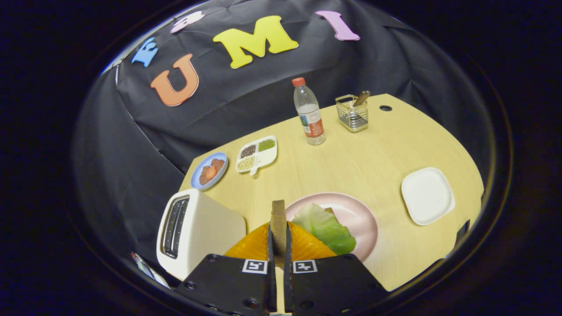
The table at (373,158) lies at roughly 32.7 cm from the camera.
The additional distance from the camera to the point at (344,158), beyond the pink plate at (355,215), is 13.3 cm.
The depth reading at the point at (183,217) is 16.8 cm.
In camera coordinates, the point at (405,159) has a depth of 28.1 cm.
